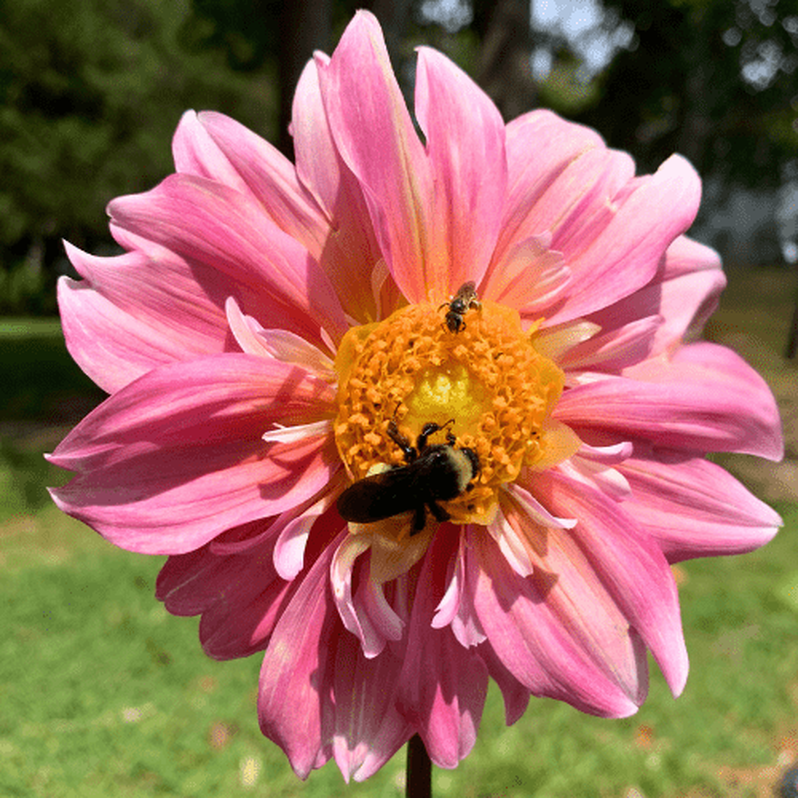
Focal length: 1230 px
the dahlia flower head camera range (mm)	184
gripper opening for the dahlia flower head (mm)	104
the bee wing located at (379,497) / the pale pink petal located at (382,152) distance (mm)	50
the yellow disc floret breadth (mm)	32
